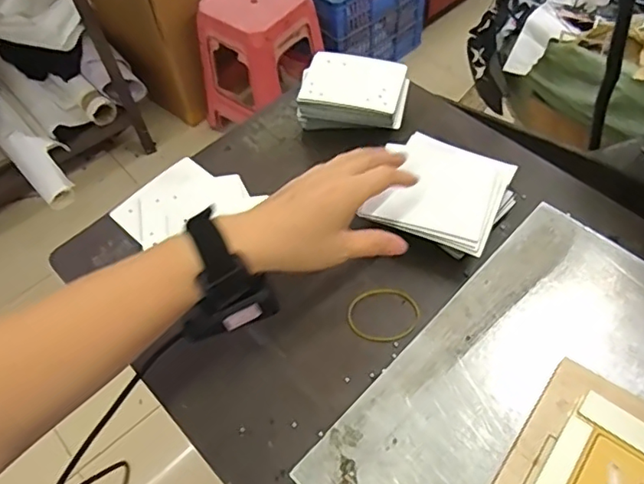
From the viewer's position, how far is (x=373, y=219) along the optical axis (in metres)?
0.501

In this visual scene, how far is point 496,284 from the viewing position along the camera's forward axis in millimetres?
461

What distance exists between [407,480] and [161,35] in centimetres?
166.8

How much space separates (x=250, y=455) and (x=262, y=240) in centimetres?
17.0

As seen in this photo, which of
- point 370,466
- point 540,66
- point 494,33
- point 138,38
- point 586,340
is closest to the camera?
point 370,466

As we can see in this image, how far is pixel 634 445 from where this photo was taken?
0.363 meters

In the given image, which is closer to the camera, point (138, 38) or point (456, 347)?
point (456, 347)

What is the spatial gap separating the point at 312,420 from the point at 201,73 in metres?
1.625

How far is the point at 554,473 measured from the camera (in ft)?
1.163

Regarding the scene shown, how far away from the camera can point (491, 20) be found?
1.181 metres

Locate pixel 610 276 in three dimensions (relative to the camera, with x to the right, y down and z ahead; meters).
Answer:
(0.239, 0.029, 0.458)

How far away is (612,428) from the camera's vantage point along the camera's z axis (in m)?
0.368

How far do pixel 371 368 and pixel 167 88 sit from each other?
1.619m

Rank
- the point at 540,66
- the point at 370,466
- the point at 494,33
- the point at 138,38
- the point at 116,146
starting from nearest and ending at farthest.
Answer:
the point at 370,466
the point at 540,66
the point at 494,33
the point at 138,38
the point at 116,146

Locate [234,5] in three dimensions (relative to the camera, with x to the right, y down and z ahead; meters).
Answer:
(-0.269, -0.729, 1.708)

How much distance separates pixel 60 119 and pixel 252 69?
0.632 meters

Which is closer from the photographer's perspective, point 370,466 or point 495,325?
point 370,466

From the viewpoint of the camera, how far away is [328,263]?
0.410 meters

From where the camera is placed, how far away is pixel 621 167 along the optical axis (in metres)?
0.638

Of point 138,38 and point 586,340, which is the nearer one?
point 586,340

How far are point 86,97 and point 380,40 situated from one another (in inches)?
41.60

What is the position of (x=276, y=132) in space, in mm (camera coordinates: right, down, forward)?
(-50, -121, 610)

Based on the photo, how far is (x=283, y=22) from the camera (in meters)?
1.639
